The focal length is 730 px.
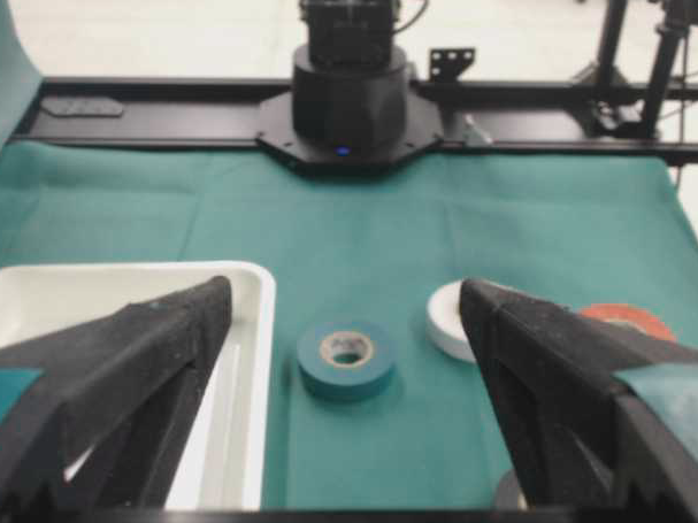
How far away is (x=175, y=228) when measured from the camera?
2.232ft

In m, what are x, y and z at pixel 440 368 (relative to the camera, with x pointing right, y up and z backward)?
(0.067, -0.078, -0.537)

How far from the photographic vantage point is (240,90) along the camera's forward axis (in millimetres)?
921

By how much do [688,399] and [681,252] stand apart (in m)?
0.63

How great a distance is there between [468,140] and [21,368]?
74.1cm

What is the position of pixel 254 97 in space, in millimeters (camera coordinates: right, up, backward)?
(-119, 207, -919)

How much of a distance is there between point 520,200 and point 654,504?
0.66m

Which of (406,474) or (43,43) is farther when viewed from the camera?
(43,43)

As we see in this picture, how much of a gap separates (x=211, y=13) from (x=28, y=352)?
11.085 ft

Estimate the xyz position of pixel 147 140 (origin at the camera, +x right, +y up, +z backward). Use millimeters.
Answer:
(-222, 133, -803)

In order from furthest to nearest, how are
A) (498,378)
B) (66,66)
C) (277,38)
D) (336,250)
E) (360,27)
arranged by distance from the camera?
(277,38)
(66,66)
(360,27)
(336,250)
(498,378)

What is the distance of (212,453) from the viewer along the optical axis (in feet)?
1.53

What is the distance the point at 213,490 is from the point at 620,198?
1.649ft

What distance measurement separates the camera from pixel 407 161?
78.4 cm

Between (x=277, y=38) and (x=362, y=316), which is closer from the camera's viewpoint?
(x=362, y=316)

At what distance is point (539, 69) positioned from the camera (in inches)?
109.40

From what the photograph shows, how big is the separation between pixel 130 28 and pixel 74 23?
0.27m

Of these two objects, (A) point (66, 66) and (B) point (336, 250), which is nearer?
(B) point (336, 250)

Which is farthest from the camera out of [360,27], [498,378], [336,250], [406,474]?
[360,27]

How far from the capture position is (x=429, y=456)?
1.546 feet

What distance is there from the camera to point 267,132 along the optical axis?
2.594ft

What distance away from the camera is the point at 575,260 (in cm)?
65.1

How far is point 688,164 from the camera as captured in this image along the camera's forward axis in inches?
31.39
